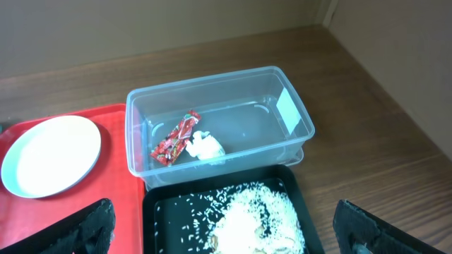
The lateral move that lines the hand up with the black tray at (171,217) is 93 mm to the left.
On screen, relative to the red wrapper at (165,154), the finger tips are lower.
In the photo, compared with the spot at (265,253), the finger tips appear higher.
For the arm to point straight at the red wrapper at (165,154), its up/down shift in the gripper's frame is 168 mm down.
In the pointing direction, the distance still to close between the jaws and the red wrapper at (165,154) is 318 mm.
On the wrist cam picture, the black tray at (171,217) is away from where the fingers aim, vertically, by 243 mm down.
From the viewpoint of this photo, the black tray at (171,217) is 403 mm away.
